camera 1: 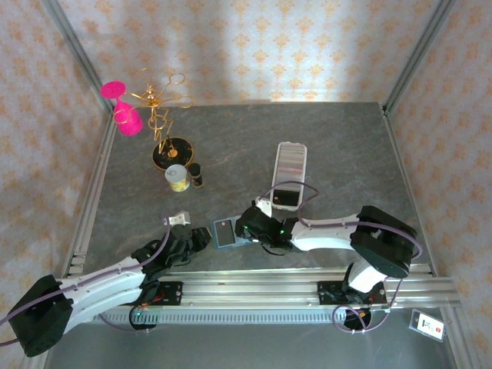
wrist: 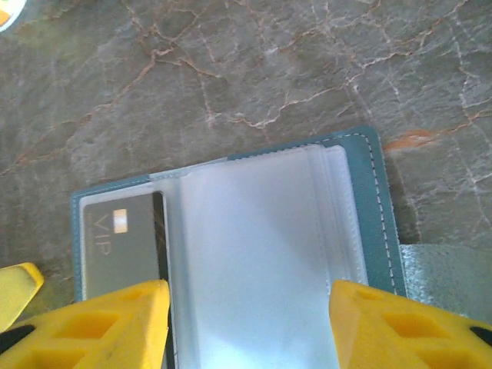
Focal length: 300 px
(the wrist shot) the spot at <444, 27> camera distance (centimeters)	10.1
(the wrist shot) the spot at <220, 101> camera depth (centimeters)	13.7
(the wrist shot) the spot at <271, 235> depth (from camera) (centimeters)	11.1
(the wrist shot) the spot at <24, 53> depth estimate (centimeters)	21.2
